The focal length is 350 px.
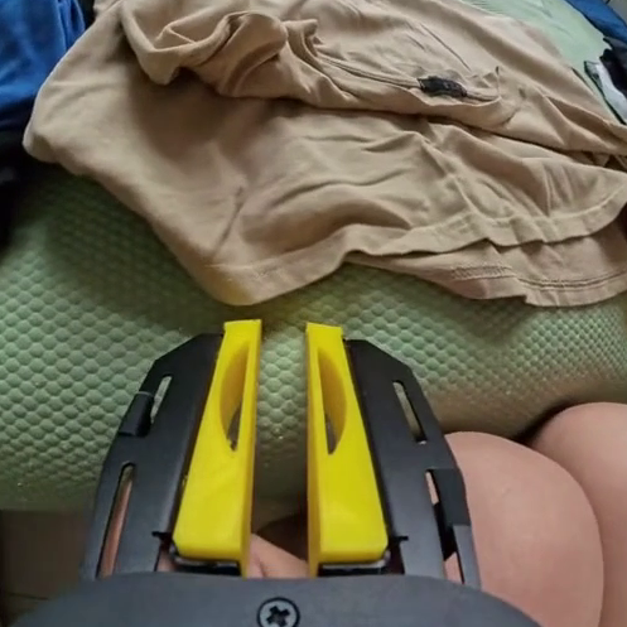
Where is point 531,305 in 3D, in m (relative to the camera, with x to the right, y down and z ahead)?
(0.129, -0.007, 0.188)

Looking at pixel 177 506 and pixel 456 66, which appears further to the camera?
pixel 456 66

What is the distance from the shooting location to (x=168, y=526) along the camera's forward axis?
5.8cm

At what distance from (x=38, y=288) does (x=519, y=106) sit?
14.37 inches

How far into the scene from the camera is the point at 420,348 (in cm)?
16.8

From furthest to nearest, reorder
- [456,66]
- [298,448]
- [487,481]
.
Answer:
1. [456,66]
2. [298,448]
3. [487,481]

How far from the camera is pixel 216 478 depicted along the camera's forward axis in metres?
0.07

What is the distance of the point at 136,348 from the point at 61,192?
3.62 inches

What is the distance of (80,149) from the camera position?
0.12 metres

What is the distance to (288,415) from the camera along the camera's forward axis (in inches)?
5.94

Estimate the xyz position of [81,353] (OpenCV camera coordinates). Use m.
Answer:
(-0.100, 0.016, 0.132)

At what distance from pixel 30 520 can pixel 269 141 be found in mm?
630

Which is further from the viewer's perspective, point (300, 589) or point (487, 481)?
point (487, 481)

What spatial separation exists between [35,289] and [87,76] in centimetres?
10.3

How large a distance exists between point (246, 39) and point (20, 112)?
114mm

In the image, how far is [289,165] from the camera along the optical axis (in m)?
0.17

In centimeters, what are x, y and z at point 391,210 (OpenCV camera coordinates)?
(4.0, -5.2, 17.3)

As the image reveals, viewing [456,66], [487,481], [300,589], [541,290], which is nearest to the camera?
[300,589]

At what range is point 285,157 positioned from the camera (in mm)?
173

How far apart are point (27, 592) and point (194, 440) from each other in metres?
0.67

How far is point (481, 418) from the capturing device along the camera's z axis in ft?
0.61

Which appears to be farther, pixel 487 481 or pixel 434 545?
pixel 487 481

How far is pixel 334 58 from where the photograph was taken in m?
0.20
